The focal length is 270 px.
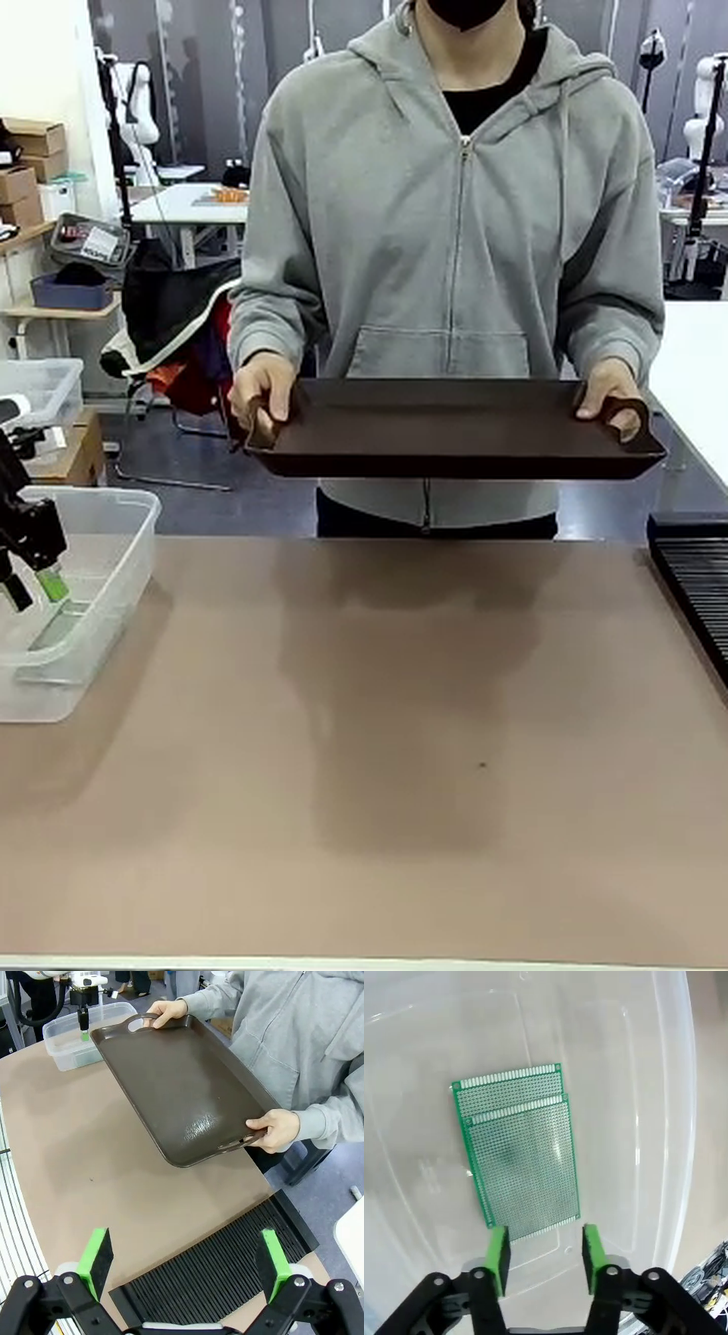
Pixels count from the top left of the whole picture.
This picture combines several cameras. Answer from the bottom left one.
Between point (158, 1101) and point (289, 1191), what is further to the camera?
point (289, 1191)

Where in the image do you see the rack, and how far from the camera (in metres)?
(233,1275), 0.575 metres

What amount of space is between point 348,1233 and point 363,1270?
0.121 metres

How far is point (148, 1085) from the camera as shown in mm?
569

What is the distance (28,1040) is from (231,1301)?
2535mm

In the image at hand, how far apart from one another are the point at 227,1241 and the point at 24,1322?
1.920ft

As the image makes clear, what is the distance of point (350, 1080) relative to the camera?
53.1 centimetres

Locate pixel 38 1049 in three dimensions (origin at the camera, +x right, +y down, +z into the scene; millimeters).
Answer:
(-529, -385, 867)

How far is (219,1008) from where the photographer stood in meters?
0.726

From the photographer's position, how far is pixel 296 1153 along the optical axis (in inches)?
71.24

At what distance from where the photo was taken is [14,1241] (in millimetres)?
680

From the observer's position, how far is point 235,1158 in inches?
29.24

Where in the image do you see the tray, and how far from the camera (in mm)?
[180,1084], 591 mm

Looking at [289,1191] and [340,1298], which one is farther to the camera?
[289,1191]

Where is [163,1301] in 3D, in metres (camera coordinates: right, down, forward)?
(-0.040, 0.321, 0.534)

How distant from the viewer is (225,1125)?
0.559 meters

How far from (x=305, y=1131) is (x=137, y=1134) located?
16.99 inches

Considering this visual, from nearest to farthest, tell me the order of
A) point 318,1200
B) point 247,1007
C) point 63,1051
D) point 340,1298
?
point 340,1298 → point 247,1007 → point 63,1051 → point 318,1200

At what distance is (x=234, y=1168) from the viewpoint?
72.7cm
